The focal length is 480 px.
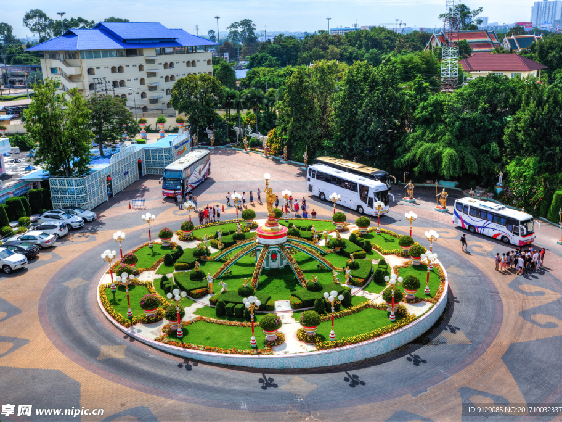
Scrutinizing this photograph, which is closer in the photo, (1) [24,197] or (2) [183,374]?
(2) [183,374]

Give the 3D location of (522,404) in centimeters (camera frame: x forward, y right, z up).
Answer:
(2105, 1078, -861)

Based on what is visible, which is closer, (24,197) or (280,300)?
(280,300)

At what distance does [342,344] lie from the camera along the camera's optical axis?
80.2 ft

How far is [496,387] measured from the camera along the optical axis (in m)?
22.2

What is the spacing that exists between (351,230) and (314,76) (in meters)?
25.6

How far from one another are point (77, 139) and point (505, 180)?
1680 inches

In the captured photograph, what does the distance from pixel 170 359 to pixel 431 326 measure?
14649 millimetres

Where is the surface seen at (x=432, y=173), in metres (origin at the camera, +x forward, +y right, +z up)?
(53.81, 17.18, 4.23)

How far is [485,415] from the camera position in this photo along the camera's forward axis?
67.2 feet

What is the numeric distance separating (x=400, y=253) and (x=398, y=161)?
755 inches

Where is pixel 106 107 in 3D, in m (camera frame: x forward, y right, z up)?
(58.34, -21.24, 12.56)

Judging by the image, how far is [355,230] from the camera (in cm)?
3862

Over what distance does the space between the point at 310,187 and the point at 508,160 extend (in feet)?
66.9

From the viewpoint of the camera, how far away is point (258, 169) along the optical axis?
61.1 metres

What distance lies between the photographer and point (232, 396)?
863 inches

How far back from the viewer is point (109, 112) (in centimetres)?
5864

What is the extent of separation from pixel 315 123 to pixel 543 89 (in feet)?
83.2

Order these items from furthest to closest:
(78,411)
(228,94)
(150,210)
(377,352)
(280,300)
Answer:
1. (228,94)
2. (150,210)
3. (280,300)
4. (377,352)
5. (78,411)

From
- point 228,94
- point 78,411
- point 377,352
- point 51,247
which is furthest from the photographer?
point 228,94

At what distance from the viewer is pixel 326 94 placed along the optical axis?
197 ft

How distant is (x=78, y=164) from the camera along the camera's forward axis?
47.9 m

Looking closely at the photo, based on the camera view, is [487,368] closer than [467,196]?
Yes
